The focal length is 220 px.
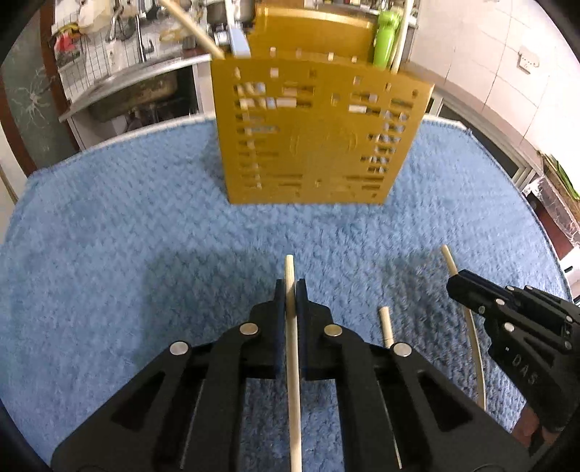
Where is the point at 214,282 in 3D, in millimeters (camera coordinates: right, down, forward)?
(-55, 37, 155)

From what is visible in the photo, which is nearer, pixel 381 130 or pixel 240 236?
pixel 381 130

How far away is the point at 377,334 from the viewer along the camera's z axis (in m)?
0.141

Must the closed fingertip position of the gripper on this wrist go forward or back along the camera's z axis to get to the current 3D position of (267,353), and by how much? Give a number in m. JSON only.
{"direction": "back", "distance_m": 0.065}

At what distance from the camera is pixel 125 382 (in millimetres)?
100

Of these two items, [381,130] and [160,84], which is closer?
[381,130]

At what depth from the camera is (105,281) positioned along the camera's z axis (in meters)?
0.142

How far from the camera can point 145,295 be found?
0.143 metres

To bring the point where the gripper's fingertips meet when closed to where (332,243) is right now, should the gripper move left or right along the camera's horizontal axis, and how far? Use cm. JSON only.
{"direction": "right", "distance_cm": 3.6}

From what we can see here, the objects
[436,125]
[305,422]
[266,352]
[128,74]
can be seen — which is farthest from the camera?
[128,74]

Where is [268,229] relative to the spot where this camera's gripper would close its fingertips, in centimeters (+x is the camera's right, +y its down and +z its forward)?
(-1.7, -3.7, 5.5)

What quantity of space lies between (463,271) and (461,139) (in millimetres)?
413

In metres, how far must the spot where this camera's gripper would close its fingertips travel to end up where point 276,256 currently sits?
0.046

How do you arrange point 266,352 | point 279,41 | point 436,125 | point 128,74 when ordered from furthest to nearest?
point 128,74 > point 436,125 > point 279,41 > point 266,352

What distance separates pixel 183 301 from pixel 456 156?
45.4cm

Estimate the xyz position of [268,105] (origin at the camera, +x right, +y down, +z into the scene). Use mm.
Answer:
(-14, -80, 126)

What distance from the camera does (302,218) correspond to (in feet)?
0.644

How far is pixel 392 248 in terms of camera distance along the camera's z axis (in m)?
0.184

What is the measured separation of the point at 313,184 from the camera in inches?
7.36

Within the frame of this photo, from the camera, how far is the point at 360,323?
0.475 ft

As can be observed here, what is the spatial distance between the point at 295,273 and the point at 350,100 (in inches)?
5.04

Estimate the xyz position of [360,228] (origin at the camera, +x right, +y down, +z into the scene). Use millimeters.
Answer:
(63, -3, 194)

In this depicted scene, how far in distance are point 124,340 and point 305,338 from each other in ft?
0.477

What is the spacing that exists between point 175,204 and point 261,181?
0.291 ft

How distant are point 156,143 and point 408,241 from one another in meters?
0.332

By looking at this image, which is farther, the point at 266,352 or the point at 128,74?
the point at 128,74

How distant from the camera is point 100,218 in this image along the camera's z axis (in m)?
0.178
